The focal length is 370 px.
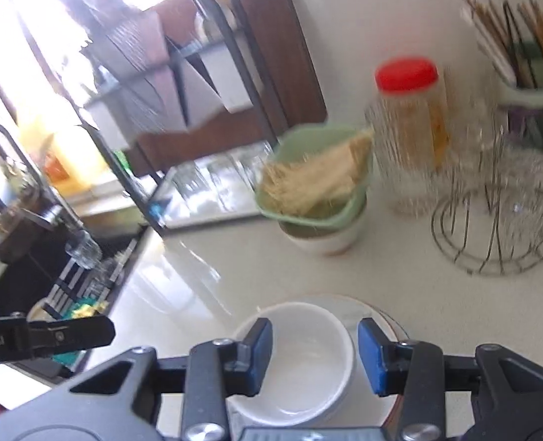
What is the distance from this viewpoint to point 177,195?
2.435ft

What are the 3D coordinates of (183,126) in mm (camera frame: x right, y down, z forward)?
(-136, -142, 535)

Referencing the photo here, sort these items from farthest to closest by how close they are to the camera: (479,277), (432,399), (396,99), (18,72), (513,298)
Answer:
(18,72) > (396,99) > (479,277) > (513,298) > (432,399)

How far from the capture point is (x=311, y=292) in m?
0.46

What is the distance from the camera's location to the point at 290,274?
496mm

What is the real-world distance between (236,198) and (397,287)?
346 mm

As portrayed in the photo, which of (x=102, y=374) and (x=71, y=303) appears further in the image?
(x=71, y=303)

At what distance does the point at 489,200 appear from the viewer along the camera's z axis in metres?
0.45

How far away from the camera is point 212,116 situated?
58.1 cm

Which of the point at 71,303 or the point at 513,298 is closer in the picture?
the point at 513,298

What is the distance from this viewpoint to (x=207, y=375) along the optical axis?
3.07 inches

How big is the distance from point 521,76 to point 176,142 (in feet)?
1.86

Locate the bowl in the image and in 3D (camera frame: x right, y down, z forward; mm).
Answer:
(303, 369), at (30, 148, 343)

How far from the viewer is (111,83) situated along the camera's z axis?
503mm

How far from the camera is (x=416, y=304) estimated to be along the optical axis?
386 millimetres

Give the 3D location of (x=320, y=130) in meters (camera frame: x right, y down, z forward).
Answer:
(0.062, -0.118, 0.467)

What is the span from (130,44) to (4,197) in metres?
1.06

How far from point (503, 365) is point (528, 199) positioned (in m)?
0.32
